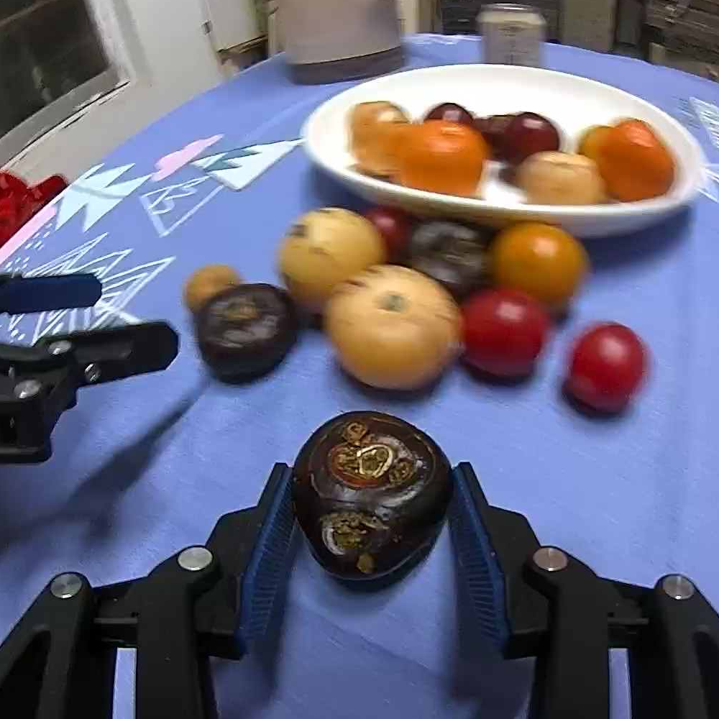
Suppose the robot is aiming for the dark fruit at (372, 494) but is positioned above the can at (511, 34) by mistake. To fix this, should it move right or left? left
After a horizontal flip of this frame, like a selfie preview, where would the can at (511, 34) appear: left or right? left
If one sentence says the white oval plate at (630, 213) is not left of centre and another says the white oval plate at (630, 213) is not right of centre, which sentence is wrong, the second or the first? the second
In a coordinate system for this image where y increases upward, would the can at (511, 34) get a higher y value than the dark fruit at (372, 494)? yes
